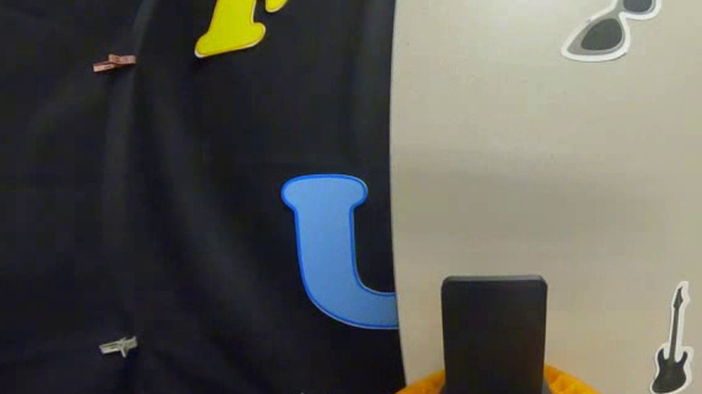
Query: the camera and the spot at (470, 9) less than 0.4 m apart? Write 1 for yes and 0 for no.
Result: 1
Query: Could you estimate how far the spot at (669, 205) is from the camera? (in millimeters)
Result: 126
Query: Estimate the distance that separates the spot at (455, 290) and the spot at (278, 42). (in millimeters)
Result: 558
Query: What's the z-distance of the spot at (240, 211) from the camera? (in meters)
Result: 0.590
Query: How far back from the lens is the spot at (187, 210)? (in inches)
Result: 23.8
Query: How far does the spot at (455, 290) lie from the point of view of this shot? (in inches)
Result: 4.6
